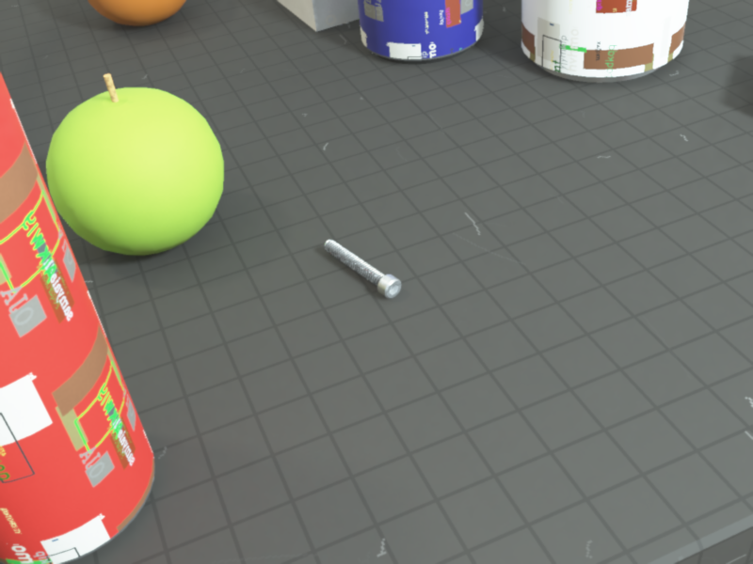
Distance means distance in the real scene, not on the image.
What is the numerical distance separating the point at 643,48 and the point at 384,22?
12.8cm

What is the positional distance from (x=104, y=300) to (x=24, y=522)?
4.71 inches

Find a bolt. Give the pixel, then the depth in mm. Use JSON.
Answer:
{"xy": [368, 272], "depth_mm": 316}

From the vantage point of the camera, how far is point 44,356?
0.651 feet

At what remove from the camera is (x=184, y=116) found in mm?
322

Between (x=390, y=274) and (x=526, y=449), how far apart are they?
0.310 ft

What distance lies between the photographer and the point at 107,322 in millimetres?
316

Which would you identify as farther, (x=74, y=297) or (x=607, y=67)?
(x=607, y=67)

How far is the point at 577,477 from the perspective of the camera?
245 millimetres

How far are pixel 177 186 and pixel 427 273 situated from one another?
0.316 ft

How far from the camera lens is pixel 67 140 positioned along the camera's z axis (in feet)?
1.021

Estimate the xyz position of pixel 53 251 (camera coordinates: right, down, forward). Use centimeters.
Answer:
(-7.3, -0.7, 19.6)

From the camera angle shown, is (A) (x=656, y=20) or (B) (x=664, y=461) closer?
(B) (x=664, y=461)

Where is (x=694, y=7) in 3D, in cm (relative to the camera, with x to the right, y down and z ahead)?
(17.4, -15.0, 47.6)

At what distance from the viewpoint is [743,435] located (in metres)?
0.250

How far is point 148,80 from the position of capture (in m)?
0.470

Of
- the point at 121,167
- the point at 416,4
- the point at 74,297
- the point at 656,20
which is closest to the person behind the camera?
the point at 74,297

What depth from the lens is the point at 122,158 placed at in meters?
0.305
